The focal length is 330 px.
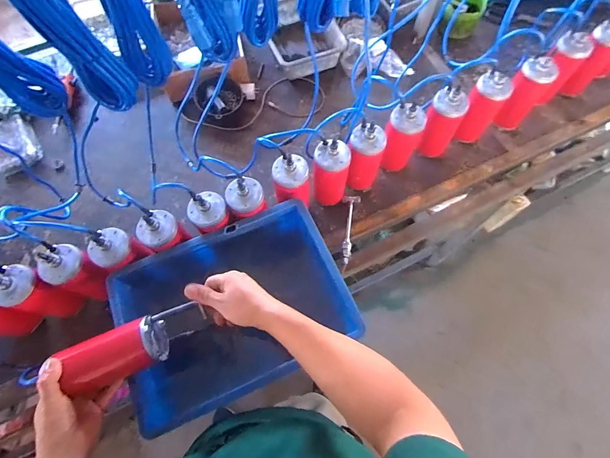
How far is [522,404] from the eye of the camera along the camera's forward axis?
4.909ft

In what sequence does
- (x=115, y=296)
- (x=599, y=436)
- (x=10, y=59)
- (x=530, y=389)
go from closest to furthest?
1. (x=10, y=59)
2. (x=115, y=296)
3. (x=599, y=436)
4. (x=530, y=389)

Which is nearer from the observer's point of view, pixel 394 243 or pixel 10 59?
pixel 10 59

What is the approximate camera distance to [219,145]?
2.937ft

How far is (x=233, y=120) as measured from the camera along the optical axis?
953mm

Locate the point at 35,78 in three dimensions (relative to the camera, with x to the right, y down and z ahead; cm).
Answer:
(-40.0, -22.3, 49.7)

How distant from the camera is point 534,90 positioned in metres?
0.80

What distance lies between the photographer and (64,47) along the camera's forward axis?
425mm

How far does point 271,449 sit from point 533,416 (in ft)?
5.20

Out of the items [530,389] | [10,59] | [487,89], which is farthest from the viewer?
[530,389]

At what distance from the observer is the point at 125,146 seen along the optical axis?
898 millimetres

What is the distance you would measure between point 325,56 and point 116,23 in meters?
0.62

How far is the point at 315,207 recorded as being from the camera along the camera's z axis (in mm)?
819

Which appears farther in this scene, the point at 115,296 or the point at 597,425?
the point at 597,425

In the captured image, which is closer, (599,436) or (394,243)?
(394,243)

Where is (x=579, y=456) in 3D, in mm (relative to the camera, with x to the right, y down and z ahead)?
(1052, 874, 1285)

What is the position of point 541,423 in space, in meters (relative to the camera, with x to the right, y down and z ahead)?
(1.001, 0.822, 1.416)

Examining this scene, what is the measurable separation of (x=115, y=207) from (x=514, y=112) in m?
0.99

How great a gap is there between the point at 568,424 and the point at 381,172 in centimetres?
136.1

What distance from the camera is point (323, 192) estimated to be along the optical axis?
80.9cm

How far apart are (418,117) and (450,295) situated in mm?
1377

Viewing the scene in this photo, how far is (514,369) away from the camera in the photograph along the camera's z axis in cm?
156.7

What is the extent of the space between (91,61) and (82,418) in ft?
1.67
